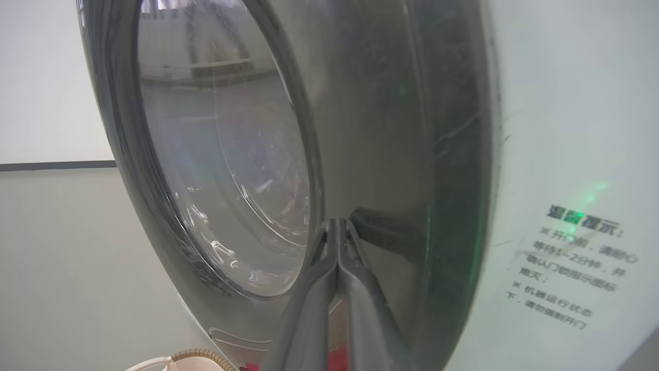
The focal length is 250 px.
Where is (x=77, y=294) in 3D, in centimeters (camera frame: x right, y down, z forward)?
(-59.1, 26.0, 56.4)

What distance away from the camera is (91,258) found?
664 mm

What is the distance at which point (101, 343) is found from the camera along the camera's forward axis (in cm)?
47.5

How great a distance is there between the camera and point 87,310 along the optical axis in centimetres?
53.0

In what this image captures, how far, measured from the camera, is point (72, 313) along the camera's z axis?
0.523 metres

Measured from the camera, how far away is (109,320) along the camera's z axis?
51.7cm

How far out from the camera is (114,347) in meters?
0.471

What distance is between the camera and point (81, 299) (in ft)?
1.815

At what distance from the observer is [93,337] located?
0.483 metres

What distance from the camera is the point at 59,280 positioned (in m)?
0.595
